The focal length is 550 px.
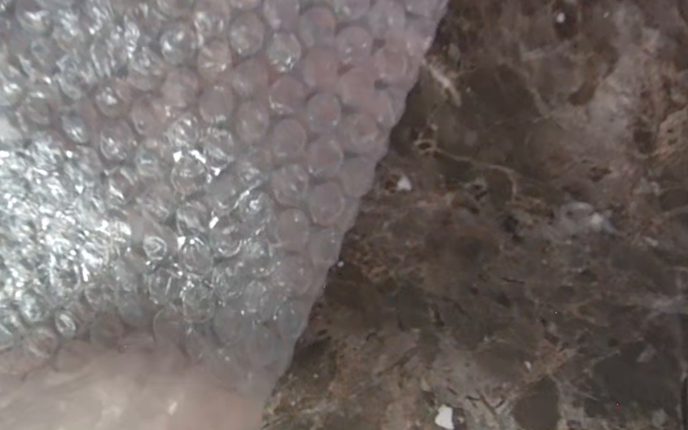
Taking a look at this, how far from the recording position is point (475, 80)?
169 millimetres

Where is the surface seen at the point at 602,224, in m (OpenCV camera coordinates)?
(0.074, 0.003, 0.185)

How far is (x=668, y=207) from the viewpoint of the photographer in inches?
7.53

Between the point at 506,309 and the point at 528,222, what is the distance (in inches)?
0.98

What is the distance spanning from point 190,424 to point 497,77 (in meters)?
0.127

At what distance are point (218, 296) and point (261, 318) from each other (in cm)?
1.4

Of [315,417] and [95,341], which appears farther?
[315,417]

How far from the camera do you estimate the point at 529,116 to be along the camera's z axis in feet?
0.574

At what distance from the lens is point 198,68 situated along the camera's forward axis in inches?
5.69

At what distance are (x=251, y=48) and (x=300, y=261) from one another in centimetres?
5.6

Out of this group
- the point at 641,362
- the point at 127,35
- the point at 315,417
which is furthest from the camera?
the point at 641,362

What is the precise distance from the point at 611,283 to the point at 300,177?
0.101 metres

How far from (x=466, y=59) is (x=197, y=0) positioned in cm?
7.6

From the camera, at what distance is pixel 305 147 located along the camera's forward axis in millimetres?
155

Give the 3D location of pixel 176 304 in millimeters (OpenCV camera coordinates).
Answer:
(-47, 24, 146)

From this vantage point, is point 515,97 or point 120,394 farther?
point 515,97

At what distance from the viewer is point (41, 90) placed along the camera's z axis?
13.2cm

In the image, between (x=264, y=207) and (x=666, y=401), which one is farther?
(x=666, y=401)

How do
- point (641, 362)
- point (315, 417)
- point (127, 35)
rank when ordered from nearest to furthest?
point (127, 35), point (315, 417), point (641, 362)

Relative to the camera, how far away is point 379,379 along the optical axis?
16.6 cm

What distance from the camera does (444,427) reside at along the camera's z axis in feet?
0.571

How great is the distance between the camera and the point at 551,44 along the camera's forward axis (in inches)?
6.91

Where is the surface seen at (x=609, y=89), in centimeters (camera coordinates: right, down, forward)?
(7.3, -3.3, 18.2)
